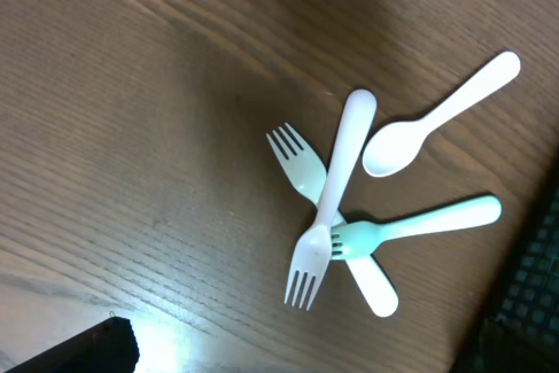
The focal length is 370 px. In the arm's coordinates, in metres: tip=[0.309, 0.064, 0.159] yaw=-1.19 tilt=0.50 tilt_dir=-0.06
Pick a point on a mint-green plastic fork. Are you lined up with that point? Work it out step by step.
Mint-green plastic fork: pixel (359, 236)
Going straight down, the gripper lands at: (246, 252)
Gap right in the image ≈ 0.079 m
Gap up in the image ≈ 0.011 m
Image right, in the arm's axes = (cos(yaw), sin(yaw)) = (cos(-1.19), sin(-1.19)) = (0.372, -0.928)
Image up, in the arm's axes = (-sin(yaw), cos(yaw)) = (0.928, 0.372)
Move = gap right · image right + gap up · image up = 0.079 · (0.372, -0.928) + 0.011 · (0.928, 0.372) = (0.040, -0.069) m
Goal = tip + move = (0.309, 0.064) + (0.040, -0.069) = (0.349, -0.005) m
Distance to move = √(0.040² + (-0.069)²) = 0.080 m
Lined up (within 0.02 m)? 0.080 ≥ 0.02, so no
